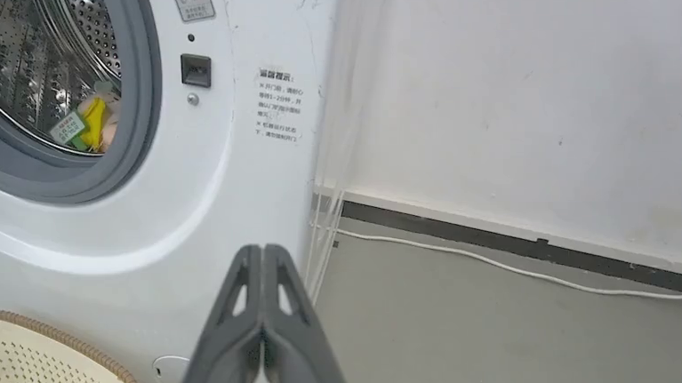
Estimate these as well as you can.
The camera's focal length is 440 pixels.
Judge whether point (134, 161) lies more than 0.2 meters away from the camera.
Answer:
Yes.
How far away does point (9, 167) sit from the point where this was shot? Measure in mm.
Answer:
The distance from the camera to point (9, 167) is 417 millimeters.
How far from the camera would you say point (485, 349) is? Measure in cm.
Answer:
Point (485, 349) lies at roughly 75.4 centimeters from the camera.
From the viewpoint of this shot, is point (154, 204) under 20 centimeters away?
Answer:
No.
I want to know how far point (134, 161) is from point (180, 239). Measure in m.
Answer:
Measured in 3D, the distance from point (134, 161) to point (180, 239) is 0.081 meters.
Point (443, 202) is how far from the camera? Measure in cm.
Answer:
From the lens, point (443, 202) is about 93.0 centimeters away.
